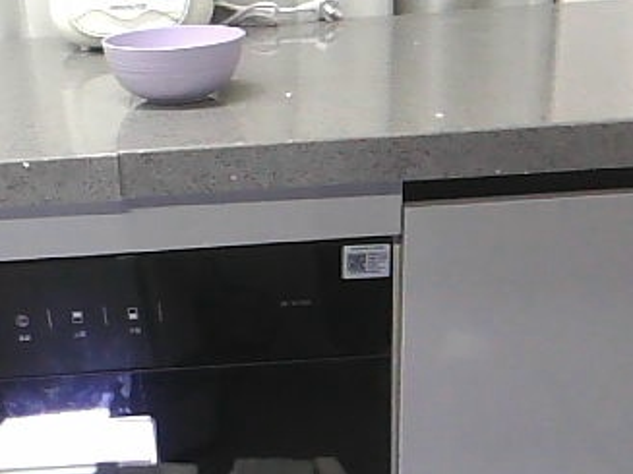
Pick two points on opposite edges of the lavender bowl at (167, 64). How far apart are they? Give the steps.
Physical size ≈ 11.5 cm
Edge pixels: (111, 64), (237, 64)
Size in pixels = 237 - 111 = 126 px
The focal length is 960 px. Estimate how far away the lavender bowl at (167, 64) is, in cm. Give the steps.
Distance from the camera = focal length * physical size / size in pixels = 960 * 11.5 / 126 = 87.6 cm
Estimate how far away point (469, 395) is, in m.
0.847
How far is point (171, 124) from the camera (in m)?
0.827
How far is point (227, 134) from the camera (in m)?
0.788
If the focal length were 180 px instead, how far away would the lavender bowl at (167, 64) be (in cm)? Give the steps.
Distance from the camera = focal length * physical size / size in pixels = 180 * 11.5 / 126 = 16.4 cm
